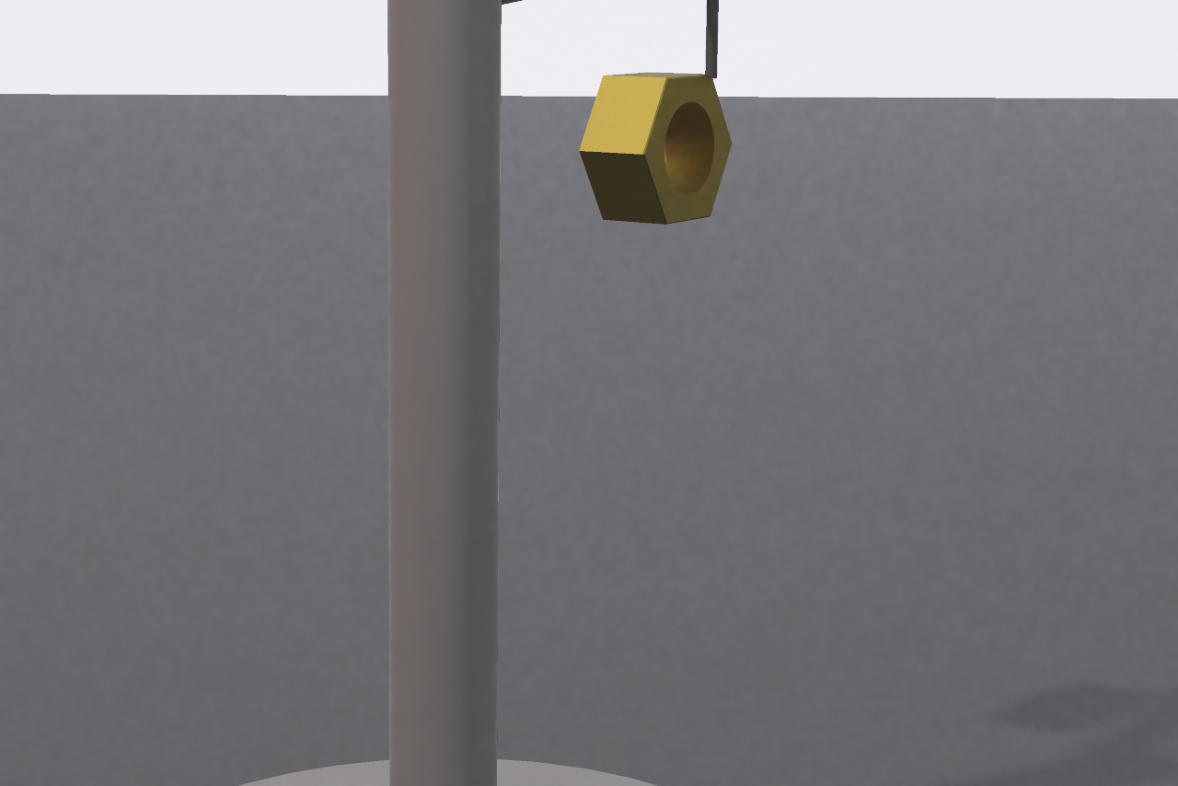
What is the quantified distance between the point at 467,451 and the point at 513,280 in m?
1.120

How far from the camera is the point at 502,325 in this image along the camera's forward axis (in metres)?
1.330

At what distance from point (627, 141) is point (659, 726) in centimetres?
17.5

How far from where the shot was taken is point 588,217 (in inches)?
79.26

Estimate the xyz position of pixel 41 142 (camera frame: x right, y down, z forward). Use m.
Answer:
(-0.719, -0.329, 2.977)

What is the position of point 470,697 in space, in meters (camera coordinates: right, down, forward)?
(-0.023, 0.059, 0.442)

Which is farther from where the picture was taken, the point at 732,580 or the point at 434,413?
the point at 732,580

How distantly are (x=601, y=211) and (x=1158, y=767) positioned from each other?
0.664 ft

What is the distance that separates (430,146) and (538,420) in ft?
1.996

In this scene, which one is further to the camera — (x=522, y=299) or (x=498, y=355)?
(x=522, y=299)

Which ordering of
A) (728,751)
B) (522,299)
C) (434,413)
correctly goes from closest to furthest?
(434,413)
(728,751)
(522,299)

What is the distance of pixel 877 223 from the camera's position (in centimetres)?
199.5

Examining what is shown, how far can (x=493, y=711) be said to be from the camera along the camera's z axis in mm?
448

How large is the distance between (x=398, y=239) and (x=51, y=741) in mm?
212

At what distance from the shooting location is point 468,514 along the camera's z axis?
1.429 ft

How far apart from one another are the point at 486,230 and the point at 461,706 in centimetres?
9.3

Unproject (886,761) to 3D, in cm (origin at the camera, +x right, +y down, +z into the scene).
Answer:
(7.5, 9.2, 56.7)

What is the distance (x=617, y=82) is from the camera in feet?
1.637

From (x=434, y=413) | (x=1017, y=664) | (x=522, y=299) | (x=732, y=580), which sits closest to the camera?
(x=434, y=413)

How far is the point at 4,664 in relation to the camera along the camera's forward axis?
25.24 inches

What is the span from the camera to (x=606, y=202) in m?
0.504

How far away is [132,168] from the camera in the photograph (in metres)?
2.526
